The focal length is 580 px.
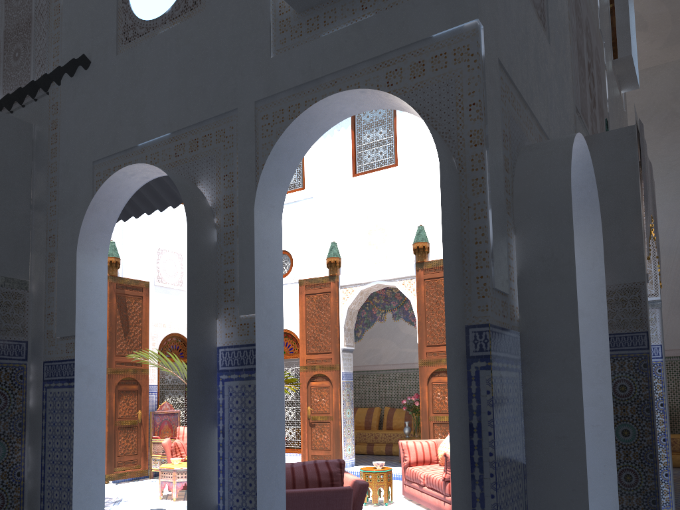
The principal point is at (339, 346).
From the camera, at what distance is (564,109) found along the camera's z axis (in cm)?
279

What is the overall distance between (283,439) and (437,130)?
1095mm

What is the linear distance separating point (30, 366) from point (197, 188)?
1322 millimetres

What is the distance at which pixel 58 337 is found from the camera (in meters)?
2.70

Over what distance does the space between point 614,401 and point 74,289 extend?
2731 millimetres

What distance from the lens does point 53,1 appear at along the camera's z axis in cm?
289

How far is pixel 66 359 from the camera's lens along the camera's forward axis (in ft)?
8.72

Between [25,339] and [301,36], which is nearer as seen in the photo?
[301,36]

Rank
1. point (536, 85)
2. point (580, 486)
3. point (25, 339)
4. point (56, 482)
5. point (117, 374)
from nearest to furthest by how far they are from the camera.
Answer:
point (580, 486) → point (536, 85) → point (56, 482) → point (25, 339) → point (117, 374)

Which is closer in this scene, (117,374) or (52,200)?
(52,200)

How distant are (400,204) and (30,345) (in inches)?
198

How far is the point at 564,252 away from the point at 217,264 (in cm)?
122

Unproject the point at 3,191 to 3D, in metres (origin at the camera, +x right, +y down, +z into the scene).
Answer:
(-1.61, -0.74, 2.78)

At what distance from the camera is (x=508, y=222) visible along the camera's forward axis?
72.5 inches

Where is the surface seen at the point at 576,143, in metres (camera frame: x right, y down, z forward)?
(0.87, -0.75, 2.15)

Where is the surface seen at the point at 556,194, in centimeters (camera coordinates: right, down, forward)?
(68, -48, 184)

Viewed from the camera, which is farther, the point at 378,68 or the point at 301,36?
the point at 301,36

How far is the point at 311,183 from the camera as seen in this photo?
7739mm

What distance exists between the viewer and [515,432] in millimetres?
1765

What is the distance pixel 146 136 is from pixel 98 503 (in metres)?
1.55

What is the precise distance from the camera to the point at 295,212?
7865mm

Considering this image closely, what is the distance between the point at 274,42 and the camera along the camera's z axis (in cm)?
210

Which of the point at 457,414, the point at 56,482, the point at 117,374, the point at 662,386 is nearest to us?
the point at 457,414
